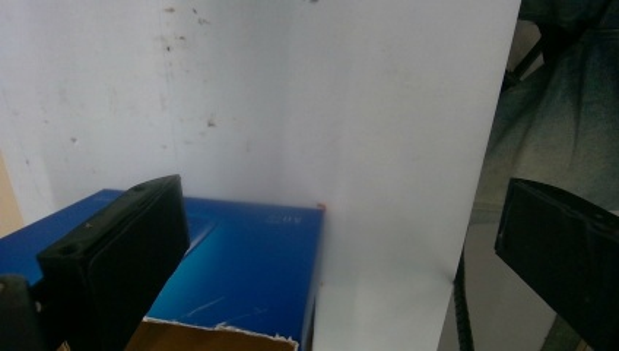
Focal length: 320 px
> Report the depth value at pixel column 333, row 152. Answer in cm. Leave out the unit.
30.0
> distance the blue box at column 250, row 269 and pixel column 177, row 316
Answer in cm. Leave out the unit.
5.7
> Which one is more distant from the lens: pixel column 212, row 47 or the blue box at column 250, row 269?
pixel column 212, row 47
